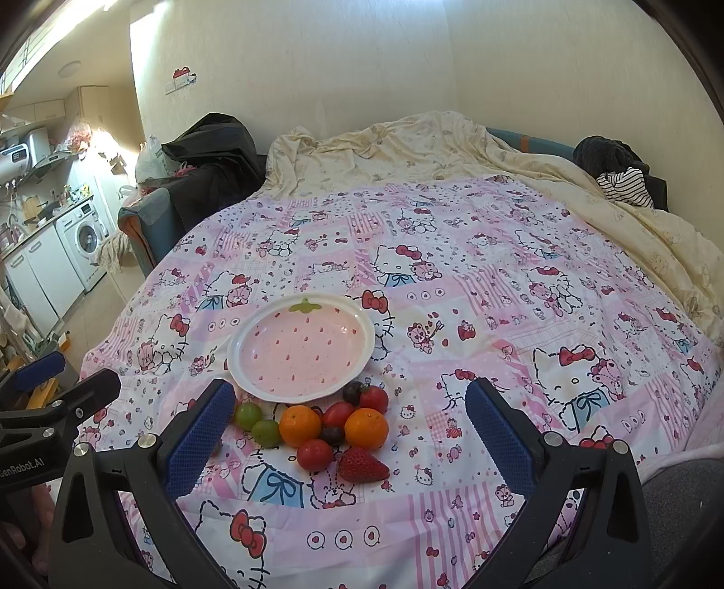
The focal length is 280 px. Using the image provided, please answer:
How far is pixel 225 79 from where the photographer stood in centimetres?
113.8

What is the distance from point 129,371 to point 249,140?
127.6 cm

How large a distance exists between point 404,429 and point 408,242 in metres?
0.389

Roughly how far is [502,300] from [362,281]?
0.221m

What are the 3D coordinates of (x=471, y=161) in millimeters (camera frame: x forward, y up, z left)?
(1102, 650, -567)

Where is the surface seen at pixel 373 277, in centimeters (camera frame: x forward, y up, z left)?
(45.9, 3.9, -3.8)

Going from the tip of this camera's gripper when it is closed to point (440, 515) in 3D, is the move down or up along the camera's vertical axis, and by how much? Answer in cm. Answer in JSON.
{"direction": "down", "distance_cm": 13.7}

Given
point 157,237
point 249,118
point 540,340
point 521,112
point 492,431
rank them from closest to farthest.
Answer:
point 492,431 < point 540,340 < point 157,237 < point 521,112 < point 249,118

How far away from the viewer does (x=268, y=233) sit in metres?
0.669

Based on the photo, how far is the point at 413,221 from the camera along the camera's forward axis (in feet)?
2.049

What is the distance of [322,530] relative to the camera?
6.76 inches

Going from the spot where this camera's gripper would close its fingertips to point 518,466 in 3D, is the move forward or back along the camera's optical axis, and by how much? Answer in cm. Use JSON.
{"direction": "back", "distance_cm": 6.7}

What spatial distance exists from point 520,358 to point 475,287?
5.61 inches

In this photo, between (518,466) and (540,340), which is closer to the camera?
(518,466)

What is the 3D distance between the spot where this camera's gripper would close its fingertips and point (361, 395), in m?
0.163

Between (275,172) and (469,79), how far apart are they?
1.321m

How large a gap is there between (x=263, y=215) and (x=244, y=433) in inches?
26.24

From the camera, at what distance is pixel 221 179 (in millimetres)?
1041

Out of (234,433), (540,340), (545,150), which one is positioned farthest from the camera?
(545,150)

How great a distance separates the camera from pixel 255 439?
0.255 meters

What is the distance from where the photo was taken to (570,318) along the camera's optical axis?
31.2cm

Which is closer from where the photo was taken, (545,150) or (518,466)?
(518,466)

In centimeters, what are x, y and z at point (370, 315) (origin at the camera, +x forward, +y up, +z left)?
(40.4, -2.1, -2.9)

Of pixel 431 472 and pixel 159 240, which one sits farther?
pixel 159 240

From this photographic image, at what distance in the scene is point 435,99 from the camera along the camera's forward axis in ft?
4.522

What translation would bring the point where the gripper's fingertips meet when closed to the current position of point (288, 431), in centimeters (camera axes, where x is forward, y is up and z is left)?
(11.9, -9.1, 6.1)

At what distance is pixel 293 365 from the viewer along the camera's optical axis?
14.06 inches
